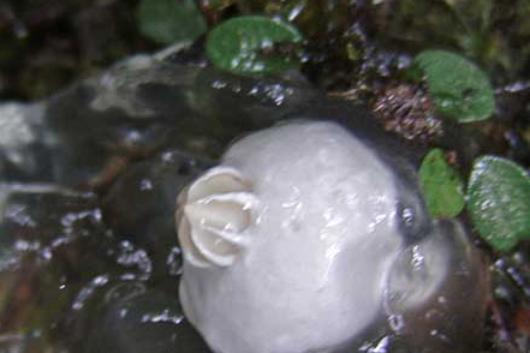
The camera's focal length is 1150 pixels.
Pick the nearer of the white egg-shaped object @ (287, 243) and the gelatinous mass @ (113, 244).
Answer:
the white egg-shaped object
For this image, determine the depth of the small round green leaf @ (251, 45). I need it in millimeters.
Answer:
131 mm
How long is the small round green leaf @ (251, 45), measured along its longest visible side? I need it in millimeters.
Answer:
11 mm
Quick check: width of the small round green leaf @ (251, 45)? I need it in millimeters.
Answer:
7 mm
